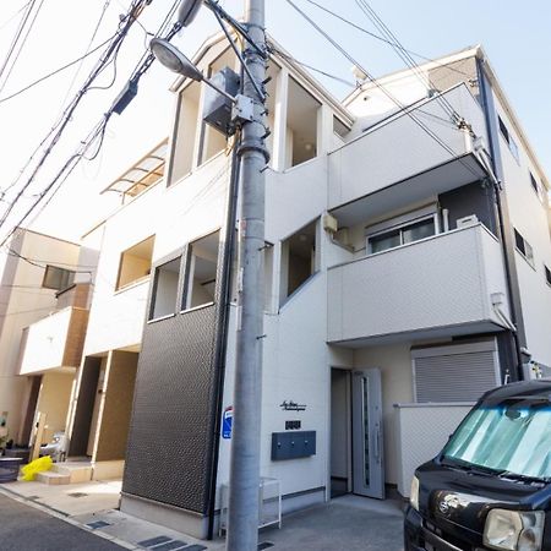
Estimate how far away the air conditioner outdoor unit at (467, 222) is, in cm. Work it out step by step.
Opposite edges: (456, 224), (478, 218)
Real span ≈ 40.2 cm
Apparent span = √((478 - 456)² + (224 - 218)²) = 23 px
Focal length ≈ 410 px
Distance from the camera = focal length · real span / apparent span = 410 · 40.2 / 23 = 716.6 cm
